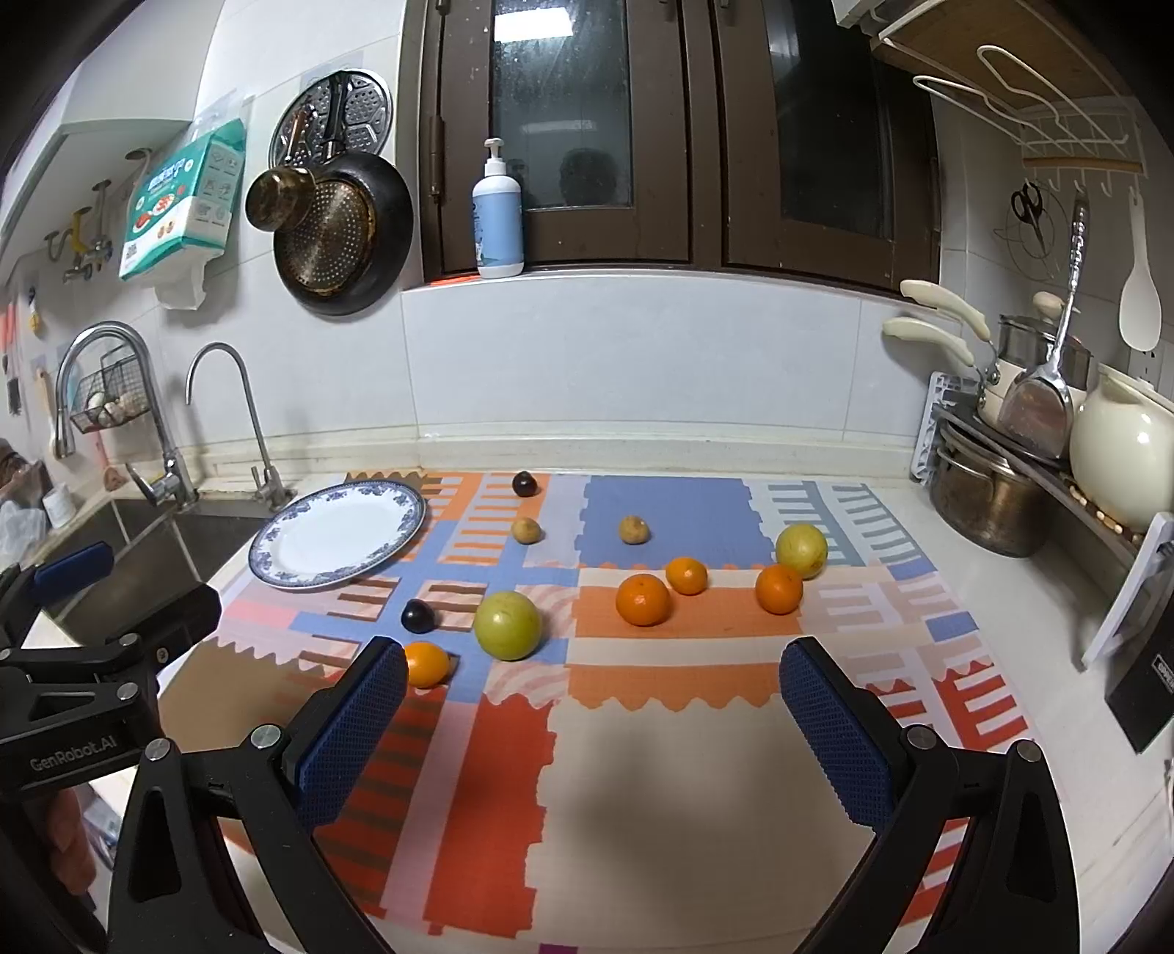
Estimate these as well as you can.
(1) Were this image turned on its side counterclockwise, would the yellow-green fruit @ column 800, row 548 be shown below or above the green fruit @ column 507, row 624?
Solution: above
(2) If a tool must reach the yellow-green fruit @ column 800, row 548 from the side not facing the green fruit @ column 507, row 624, is that left or right, from the camera's view?
Solution: right
